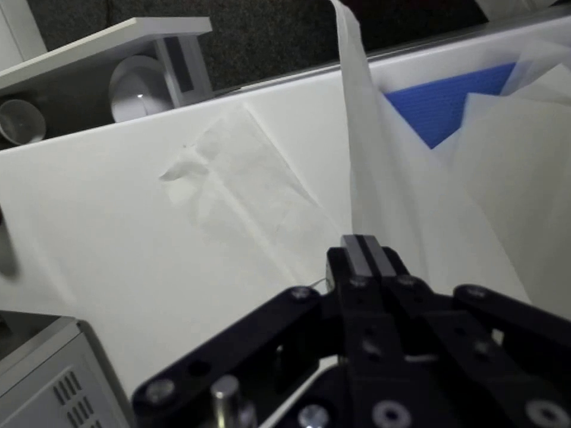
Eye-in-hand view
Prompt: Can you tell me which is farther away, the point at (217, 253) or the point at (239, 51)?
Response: point at (239, 51)

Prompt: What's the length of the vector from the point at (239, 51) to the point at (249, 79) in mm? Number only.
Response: 93

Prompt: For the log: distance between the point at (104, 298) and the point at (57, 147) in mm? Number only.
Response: 234

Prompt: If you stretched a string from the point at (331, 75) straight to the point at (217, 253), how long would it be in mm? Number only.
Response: 243

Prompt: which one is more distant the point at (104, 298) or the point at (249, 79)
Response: point at (249, 79)

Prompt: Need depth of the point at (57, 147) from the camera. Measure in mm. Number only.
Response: 518

